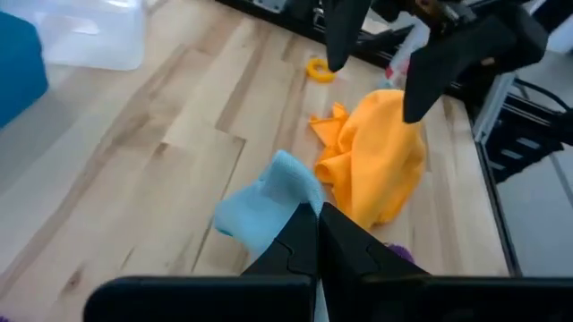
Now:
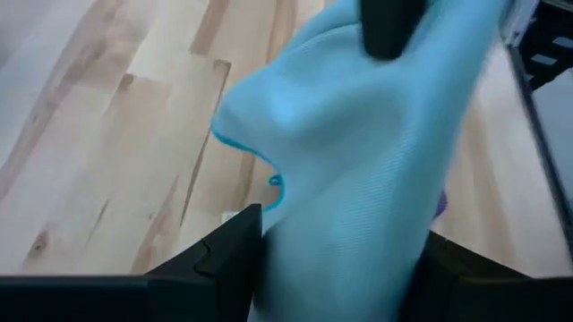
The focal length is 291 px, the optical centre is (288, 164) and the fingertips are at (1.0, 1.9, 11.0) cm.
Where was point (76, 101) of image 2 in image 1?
[119, 162]
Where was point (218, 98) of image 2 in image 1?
[233, 169]
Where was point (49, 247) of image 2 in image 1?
[82, 282]
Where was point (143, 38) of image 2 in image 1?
[178, 114]
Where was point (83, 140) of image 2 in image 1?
[120, 195]
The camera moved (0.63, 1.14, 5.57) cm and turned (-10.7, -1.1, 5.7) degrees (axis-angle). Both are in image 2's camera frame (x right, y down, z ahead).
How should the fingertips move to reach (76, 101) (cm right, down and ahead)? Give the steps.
Match in image 1: (119, 162)
Lens distortion: small
Without the rotation = (119, 162) rotated by (10.7, 1.1, -5.7) degrees = (122, 124)
Parallax in x = 122 − 76 = 46 px
Pixels from centre = 122 − 288 = -166 px
Depth = (focal length × move right − pixels from centre × move ahead) / parallax = (291 × 0.63 − (-166) × 5.57) / 46 = (183.33 − (-924.62)) / 46 = 1107.95 / 46 = 24.1 cm
Right of the camera ≈ -17.8 cm
Down from the camera ≈ -5.3 cm
Offset = (right, down, depth) − fingertips = (-17.8, -5.3, 24.1) − (1.0, 1.9, 11.0) = (-18.8, -7.2, 13.1) cm
If I closed now, would that point be between the fingertips? no
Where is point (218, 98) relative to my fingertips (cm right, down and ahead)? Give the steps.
Match in image 1: (233, 169)
Lens distortion: small
Without the rotation = (233, 169) rotated by (10.7, 1.1, -5.7) degrees = (236, 120)
Parallax in y = 120 − 98 = 22 px
Pixels from centre = 120 − 164 = -44 px
Depth = (focal length × move down − pixels from centre × move ahead) / parallax = (291 × 1.14 − (-44) × 5.57) / 22 = (331.74 − (-245.08)) / 22 = 576.82 / 22 = 26.2 cm
Right of the camera = (x − centre x) × depth / focal length = (218 − 288) × 26.2 / 291 = -6.3 cm
Down from the camera = (y − centre y) × depth / focal length = (98 − 164) × 26.2 / 291 = -5.9 cm
Offset = (right, down, depth) − fingertips = (-6.3, -5.9, 26.2) − (1.0, 1.9, 11.0) = (-7.3, -7.8, 15.2) cm
If I closed now, would that point be between the fingertips? no
